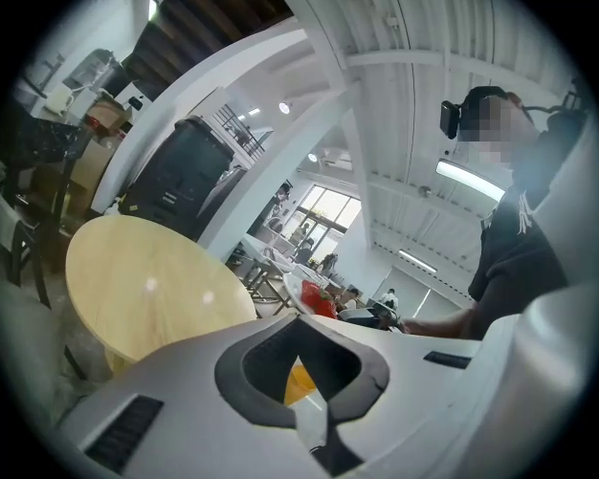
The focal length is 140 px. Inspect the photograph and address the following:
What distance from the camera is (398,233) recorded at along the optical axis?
3327mm

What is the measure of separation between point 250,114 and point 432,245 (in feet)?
25.285

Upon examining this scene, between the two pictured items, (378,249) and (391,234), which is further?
(378,249)

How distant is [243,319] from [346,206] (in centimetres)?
520.6

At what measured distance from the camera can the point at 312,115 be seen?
1.015 metres

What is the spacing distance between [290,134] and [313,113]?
1.059ft

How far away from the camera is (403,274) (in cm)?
387.4

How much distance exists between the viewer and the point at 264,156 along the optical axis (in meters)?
1.042

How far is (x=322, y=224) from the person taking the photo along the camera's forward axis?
16.781 feet

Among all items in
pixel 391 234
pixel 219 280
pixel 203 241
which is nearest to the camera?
pixel 219 280

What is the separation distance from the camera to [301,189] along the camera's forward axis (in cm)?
560.1

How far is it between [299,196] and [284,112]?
11.350 ft

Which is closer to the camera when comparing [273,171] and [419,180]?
[273,171]

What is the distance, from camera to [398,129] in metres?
1.268

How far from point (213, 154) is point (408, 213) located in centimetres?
320.2

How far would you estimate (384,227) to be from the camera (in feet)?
11.597

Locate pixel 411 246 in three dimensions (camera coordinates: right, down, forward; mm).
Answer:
(2865, 170, 3125)

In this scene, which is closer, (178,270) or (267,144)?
(178,270)

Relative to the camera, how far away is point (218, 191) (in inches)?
53.49

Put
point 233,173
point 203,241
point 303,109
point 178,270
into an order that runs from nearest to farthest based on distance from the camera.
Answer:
1. point 178,270
2. point 203,241
3. point 233,173
4. point 303,109

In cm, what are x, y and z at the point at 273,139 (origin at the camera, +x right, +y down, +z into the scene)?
(-117.2, -446.4, 559.3)

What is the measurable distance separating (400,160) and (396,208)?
47.32 inches

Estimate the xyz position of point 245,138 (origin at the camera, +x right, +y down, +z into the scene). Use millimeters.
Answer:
(-2262, -4245, 5100)
